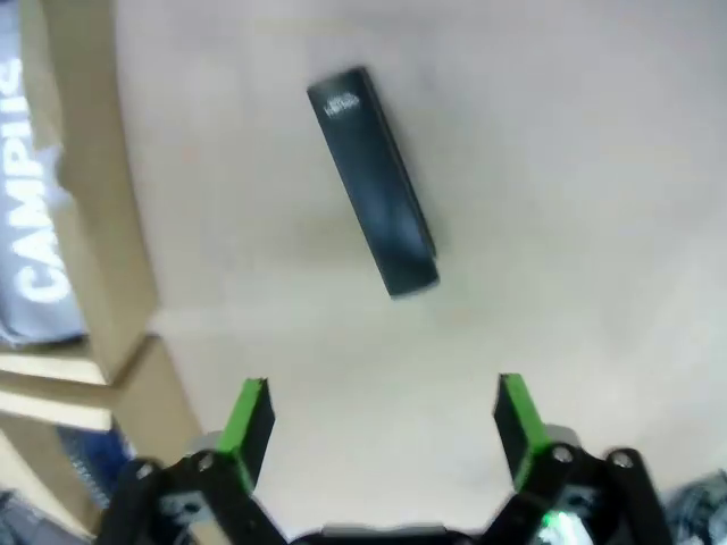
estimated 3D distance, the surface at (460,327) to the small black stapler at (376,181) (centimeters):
13.2
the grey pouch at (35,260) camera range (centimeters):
17.6
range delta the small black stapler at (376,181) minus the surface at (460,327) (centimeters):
-8.7
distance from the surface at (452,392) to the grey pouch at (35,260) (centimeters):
29.6
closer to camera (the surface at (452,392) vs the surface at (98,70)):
surface at (98,70)
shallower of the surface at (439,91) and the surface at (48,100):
surface at (48,100)
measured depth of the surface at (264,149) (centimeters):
22.4
